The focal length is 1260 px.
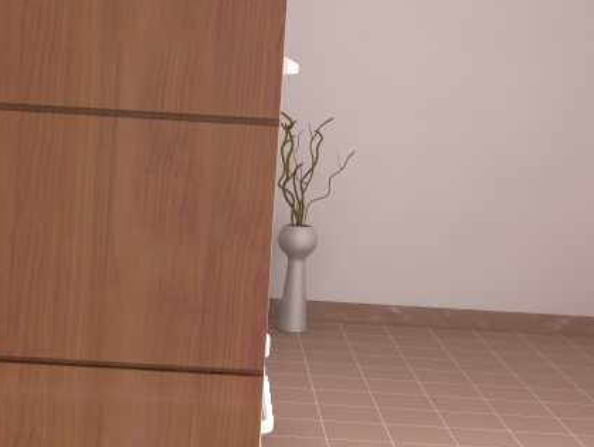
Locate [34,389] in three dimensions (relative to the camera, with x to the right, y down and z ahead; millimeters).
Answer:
(-419, 265, 1988)

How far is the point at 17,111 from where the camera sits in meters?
1.94

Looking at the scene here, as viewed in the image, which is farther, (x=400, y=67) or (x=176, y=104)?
(x=400, y=67)

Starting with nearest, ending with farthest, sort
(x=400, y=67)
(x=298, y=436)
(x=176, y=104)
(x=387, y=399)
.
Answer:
1. (x=176, y=104)
2. (x=298, y=436)
3. (x=387, y=399)
4. (x=400, y=67)

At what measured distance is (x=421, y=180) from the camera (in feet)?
22.1

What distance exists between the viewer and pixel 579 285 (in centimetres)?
686

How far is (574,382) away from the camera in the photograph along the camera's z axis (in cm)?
571

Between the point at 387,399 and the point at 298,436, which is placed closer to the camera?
the point at 298,436

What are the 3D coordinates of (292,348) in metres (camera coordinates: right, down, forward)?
(-0.02, 0.60, 6.01)

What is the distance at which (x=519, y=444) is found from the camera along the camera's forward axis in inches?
182

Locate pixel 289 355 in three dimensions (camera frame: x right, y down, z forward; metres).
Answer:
(-0.03, 0.61, 5.85)

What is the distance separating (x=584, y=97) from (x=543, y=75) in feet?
0.81

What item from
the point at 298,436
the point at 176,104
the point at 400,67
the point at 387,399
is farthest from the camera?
the point at 400,67

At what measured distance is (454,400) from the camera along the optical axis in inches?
205

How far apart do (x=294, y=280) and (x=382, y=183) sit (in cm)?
77

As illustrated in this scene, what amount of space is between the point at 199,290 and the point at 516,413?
3.33 meters

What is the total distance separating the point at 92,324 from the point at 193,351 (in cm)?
17

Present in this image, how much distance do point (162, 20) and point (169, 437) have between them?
2.17 feet

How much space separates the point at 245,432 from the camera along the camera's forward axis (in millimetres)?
2014

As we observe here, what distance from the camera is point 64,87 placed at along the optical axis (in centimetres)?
193

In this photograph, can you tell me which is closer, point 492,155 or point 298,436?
point 298,436

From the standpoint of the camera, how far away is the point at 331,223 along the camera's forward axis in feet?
22.1

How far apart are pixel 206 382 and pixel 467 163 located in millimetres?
4896
